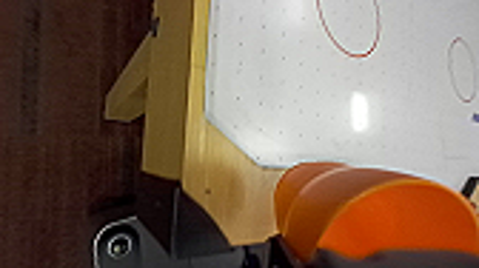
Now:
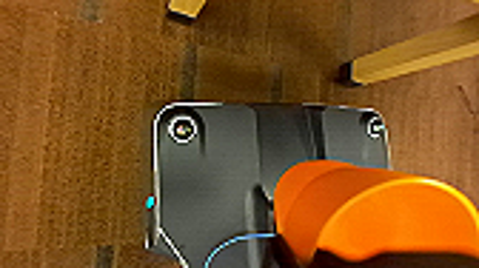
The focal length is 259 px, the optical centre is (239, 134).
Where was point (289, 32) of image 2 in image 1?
hidden
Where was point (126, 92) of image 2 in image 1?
[67, 191]
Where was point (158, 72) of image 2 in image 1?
[97, 167]
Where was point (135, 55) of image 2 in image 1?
[73, 156]
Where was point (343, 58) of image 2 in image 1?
hidden
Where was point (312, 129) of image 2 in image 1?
hidden
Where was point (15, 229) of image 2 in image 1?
out of view
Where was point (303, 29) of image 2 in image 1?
hidden
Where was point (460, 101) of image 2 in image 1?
hidden
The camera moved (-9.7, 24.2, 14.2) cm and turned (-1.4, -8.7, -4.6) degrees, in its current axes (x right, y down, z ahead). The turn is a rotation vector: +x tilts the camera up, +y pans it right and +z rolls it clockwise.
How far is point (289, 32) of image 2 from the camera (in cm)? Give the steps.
Same point in image 1: hidden, so can't triangulate
Estimated depth ≈ 95.7 cm
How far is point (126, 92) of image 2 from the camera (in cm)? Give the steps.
Same point in image 1: (67, 191)
Lens distortion: small
With the camera's turn undone = (67, 191) rotated by (1.4, 8.7, 4.6) degrees = (116, 169)
Disparity in y = 169 − 92 = 77 px
Pixels from centre = 169 − 134 = 35 px
Depth = (focal length × move down − pixels from centre × move ahead) ÷ disparity = (259 × 24.2 − 35 × 14.2) ÷ 77 = (6267.8 − 497) ÷ 77 = 5770.8 ÷ 77 = 74.9 cm
